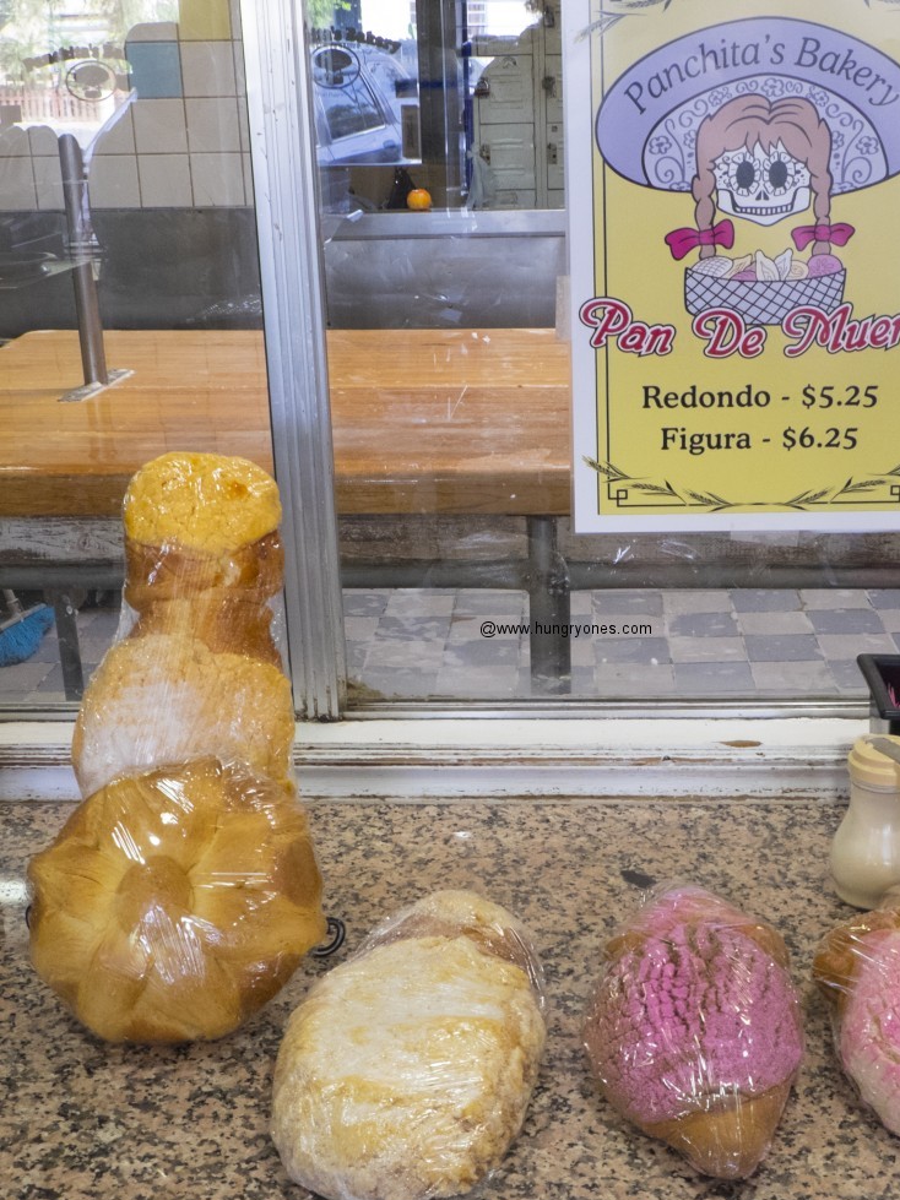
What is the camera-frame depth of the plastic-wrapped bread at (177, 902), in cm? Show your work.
Opposite edges: (29, 919), (326, 919)
True size parallel to the image plane ≈ 18.6 cm
Size in pixels = 326 − 29 = 297 px
Focal length ≈ 1250 px
Distance = focal length × true size ÷ size in pixels = 1250 × 18.6 ÷ 297 = 78.3 cm
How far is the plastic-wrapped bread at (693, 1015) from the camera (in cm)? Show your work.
Opposite edges: (700, 888), (702, 1174)
True size parallel to the image plane ≈ 16.5 cm
Size in pixels = √((702 − 700)² + (1174 − 888)²) = 286 px
Distance = focal length × true size ÷ size in pixels = 1250 × 16.5 ÷ 286 = 72.1 cm
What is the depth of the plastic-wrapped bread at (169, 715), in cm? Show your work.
Opposite edges: (76, 719), (294, 717)
True size parallel to the image plane ≈ 15.7 cm
Size in pixels = √((294 − 76)² + (719 − 717)²) = 218 px
Distance = focal length × true size ÷ size in pixels = 1250 × 15.7 ÷ 218 = 90.0 cm
